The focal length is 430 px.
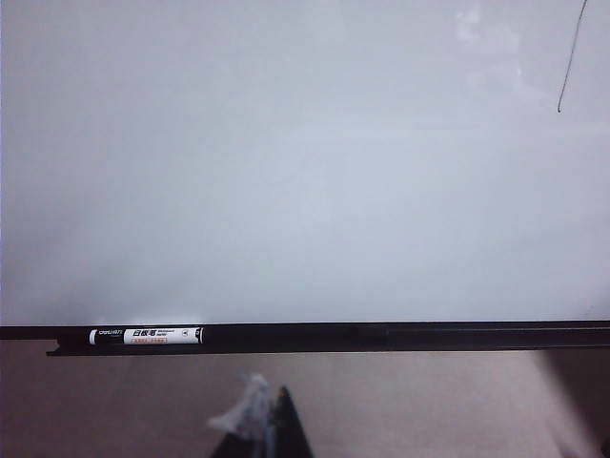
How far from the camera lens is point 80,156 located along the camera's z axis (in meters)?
0.377

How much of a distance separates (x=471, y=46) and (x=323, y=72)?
11.5cm

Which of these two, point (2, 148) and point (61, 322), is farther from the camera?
point (61, 322)

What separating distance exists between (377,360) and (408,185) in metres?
0.175

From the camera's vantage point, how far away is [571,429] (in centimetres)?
39.1

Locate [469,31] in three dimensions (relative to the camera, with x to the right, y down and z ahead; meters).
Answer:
(0.119, -0.152, 0.331)

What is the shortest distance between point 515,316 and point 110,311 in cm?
41.9

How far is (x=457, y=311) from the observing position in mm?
449

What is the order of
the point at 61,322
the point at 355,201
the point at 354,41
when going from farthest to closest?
1. the point at 61,322
2. the point at 355,201
3. the point at 354,41

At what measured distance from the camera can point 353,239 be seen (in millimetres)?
413

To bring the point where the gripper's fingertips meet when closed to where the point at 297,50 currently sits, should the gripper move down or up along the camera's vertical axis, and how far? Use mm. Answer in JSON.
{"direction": "up", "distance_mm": 178}

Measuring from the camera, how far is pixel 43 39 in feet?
1.108

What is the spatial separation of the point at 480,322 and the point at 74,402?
40.0 cm

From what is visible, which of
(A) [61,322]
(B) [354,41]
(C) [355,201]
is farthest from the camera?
(A) [61,322]

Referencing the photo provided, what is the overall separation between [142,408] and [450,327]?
30.9cm

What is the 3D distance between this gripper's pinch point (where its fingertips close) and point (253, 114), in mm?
301

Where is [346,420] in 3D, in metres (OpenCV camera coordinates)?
(0.030, 0.172, 0.392)

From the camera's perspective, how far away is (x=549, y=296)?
440 millimetres

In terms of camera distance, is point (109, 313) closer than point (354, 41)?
No

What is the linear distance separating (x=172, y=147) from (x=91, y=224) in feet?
0.370

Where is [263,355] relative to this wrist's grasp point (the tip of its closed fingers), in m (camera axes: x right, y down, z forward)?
(-0.040, 0.086, 0.335)

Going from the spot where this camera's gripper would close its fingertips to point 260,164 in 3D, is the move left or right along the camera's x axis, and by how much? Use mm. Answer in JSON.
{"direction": "left", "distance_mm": 37}

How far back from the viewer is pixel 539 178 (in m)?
0.383

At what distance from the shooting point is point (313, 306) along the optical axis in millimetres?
447

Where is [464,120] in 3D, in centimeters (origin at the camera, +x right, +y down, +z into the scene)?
(12.6, -9.1, 36.2)

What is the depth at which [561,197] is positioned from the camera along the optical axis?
1.283ft

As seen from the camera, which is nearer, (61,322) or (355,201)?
(355,201)
